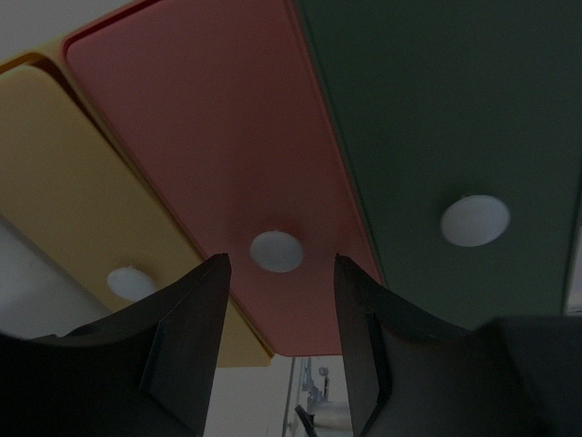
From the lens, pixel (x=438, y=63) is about 0.10 meters away.
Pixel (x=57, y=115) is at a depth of 0.12 meters.
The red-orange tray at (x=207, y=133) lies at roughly 0.12 meters from the camera.
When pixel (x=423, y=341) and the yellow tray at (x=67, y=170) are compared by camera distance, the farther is the yellow tray at (x=67, y=170).
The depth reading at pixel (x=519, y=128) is 0.10 meters.
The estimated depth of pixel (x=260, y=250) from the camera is 0.15 meters.
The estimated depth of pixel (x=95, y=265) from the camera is 0.17 meters.
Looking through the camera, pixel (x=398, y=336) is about 0.06 meters away.
